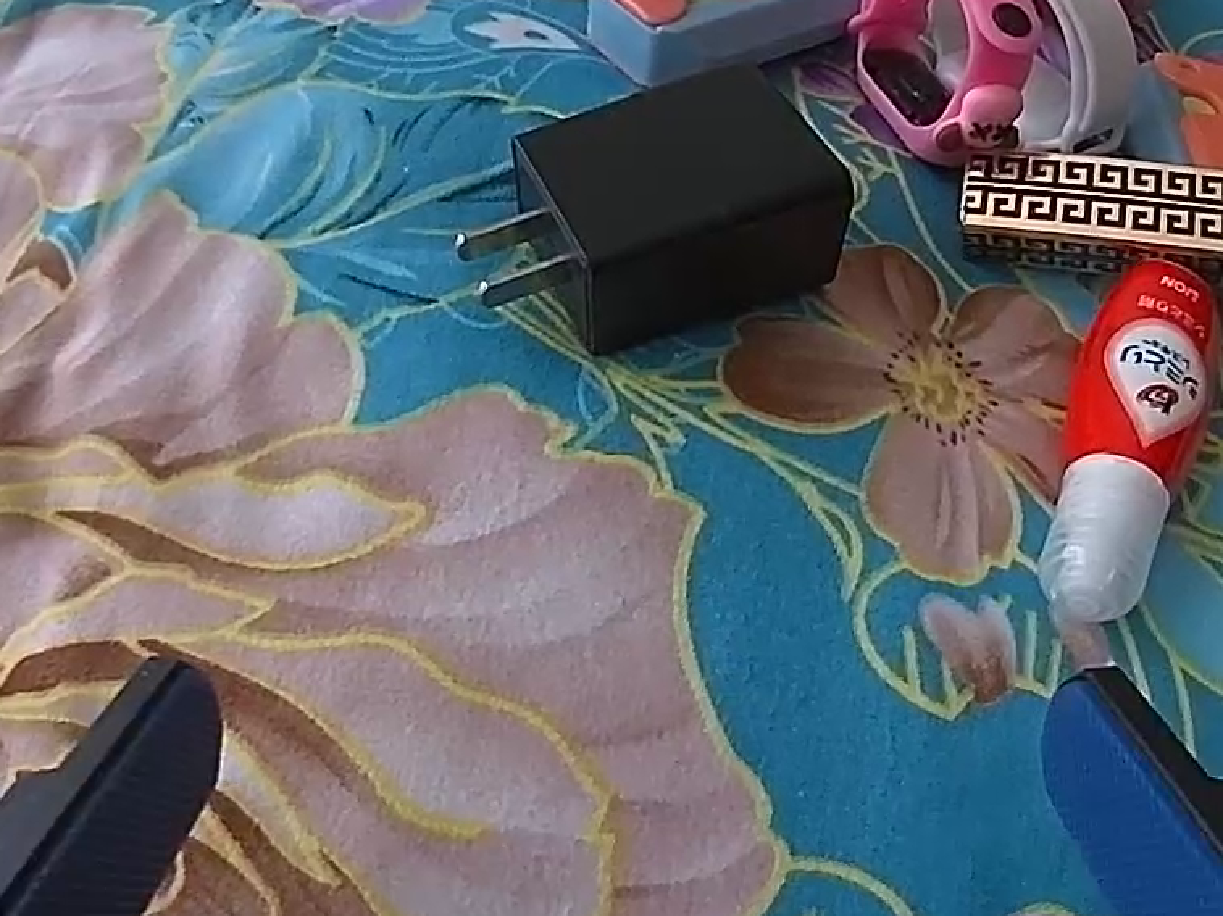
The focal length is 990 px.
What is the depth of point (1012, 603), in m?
0.151
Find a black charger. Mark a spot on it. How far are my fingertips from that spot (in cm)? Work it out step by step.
Where the fingertips would meet: pixel (623, 635), depth: about 13.1 cm
Black charger: pixel (673, 205), depth: about 16.7 cm
Forward = object depth - fingertip depth = 16.7 - 13.1 = 3.6 cm
Right of the fingertips: about 0.9 cm
Down from the fingertips: about -6.4 cm
Total distance = sqrt(forward^2 + right^2 + down^2) = sqrt(3.6^2 + 0.9^2 + (-6.4)^2) = 7.4 cm
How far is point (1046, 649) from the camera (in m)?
0.146
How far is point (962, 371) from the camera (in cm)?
18.2
